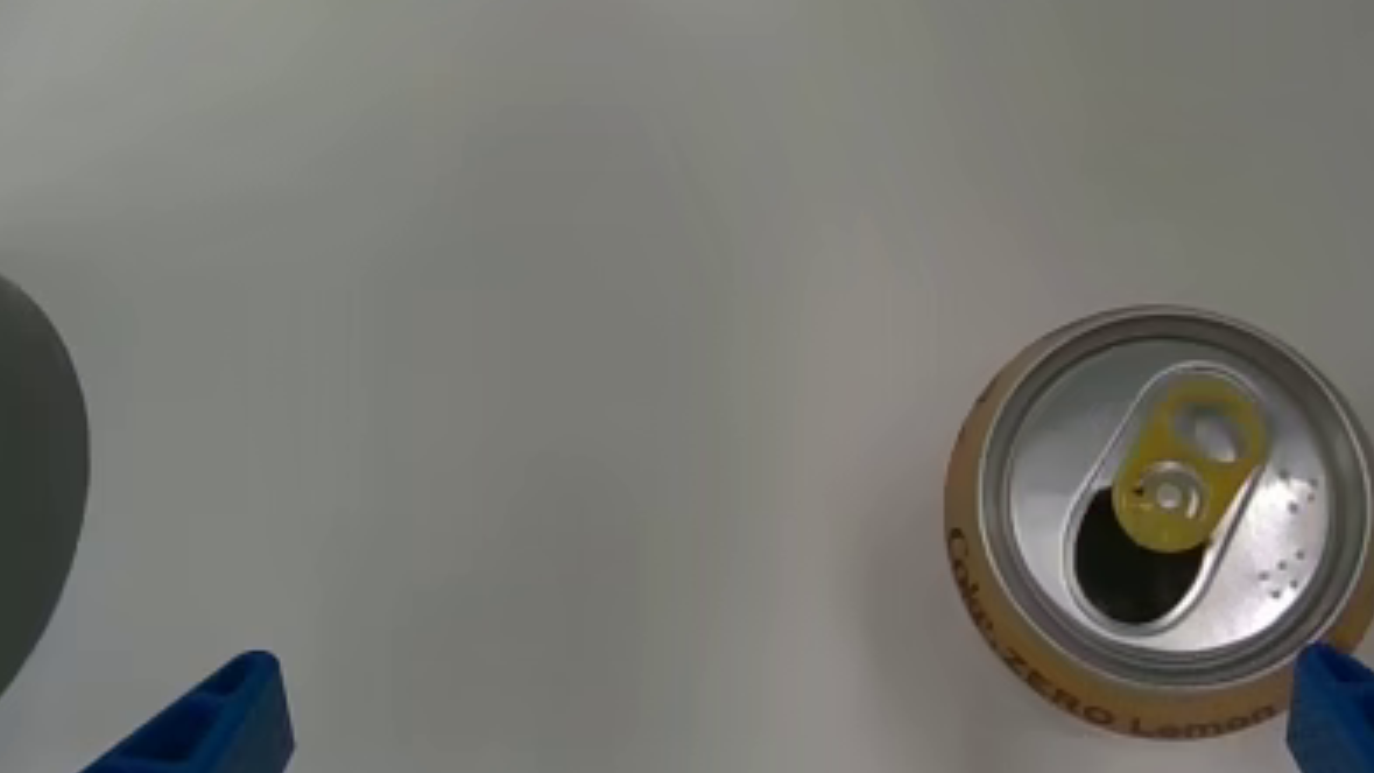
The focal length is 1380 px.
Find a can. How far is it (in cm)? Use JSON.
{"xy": [1138, 519], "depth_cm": 19.4}
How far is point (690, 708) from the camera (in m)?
0.319
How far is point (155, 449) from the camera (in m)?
0.367
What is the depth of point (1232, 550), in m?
0.192
